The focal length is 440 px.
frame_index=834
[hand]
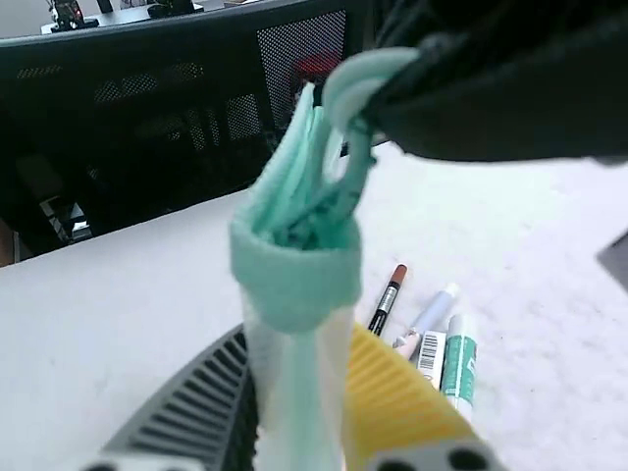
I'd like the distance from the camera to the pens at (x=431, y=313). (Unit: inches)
13.2 inches
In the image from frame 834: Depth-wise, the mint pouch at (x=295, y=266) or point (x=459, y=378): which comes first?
the mint pouch at (x=295, y=266)
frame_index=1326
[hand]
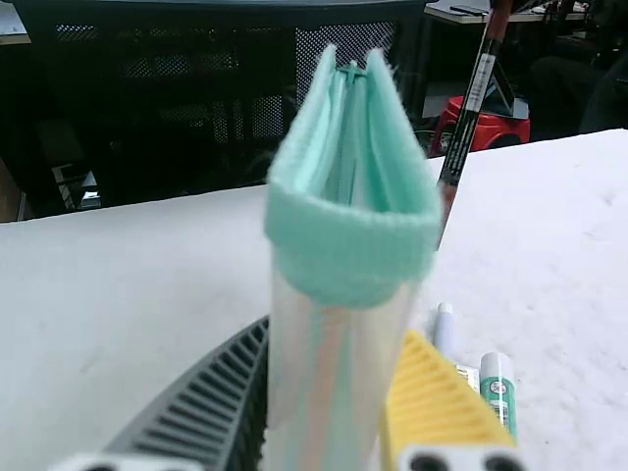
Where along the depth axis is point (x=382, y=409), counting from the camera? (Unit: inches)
4.0 inches
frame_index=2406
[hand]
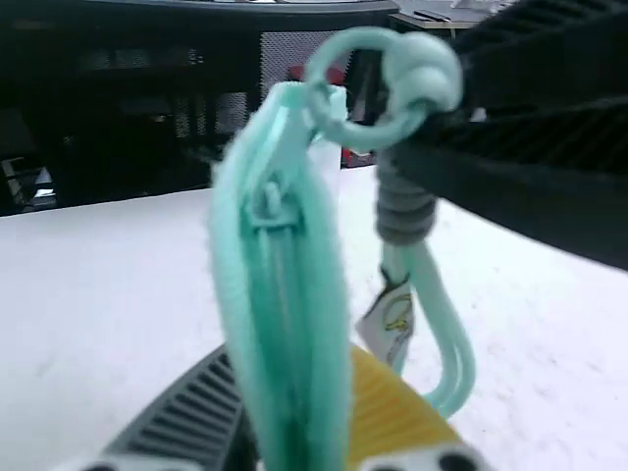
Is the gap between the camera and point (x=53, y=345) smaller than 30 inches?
yep
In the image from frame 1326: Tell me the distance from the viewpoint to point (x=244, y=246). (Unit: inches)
16.5 inches
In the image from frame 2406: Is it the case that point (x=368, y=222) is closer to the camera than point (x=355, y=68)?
yep
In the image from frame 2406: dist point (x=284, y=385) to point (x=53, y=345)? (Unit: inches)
12.2 inches
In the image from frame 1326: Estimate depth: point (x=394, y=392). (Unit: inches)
4.1 inches
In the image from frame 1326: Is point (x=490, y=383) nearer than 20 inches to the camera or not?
yep
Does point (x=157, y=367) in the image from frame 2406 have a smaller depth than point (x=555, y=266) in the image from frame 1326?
yep
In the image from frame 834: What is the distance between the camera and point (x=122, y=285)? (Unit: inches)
16.4 inches
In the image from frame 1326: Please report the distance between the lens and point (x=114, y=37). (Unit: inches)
18.5 inches
